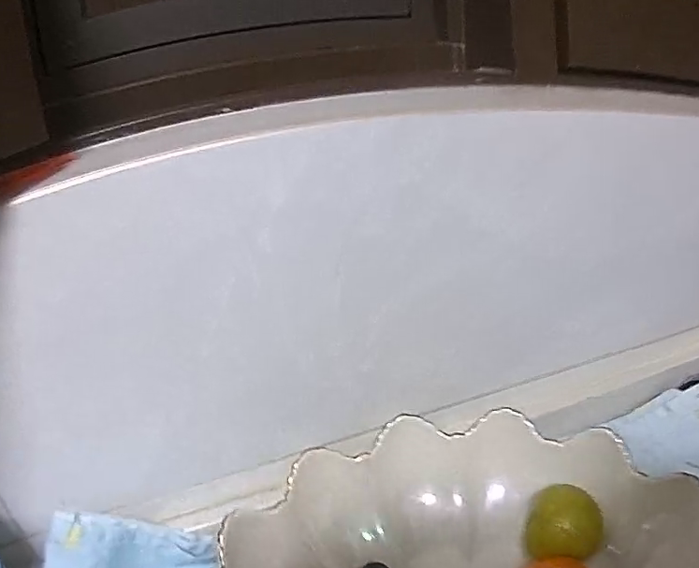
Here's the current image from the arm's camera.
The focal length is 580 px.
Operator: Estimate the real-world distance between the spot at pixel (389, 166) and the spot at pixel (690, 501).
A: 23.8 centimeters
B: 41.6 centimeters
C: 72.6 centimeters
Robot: A
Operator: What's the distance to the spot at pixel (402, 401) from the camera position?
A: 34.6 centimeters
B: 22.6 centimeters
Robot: A
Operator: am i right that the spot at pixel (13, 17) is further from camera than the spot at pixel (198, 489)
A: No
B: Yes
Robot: A
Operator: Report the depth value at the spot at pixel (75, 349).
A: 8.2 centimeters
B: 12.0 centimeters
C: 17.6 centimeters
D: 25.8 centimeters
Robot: D
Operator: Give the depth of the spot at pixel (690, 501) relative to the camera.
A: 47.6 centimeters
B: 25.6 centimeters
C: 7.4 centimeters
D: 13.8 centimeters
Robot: B
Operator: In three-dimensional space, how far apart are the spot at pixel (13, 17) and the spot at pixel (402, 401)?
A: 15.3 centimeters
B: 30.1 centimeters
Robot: B
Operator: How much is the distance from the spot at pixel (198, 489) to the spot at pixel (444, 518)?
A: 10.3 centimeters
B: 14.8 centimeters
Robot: B
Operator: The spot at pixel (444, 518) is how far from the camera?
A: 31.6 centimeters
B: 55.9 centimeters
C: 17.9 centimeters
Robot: A
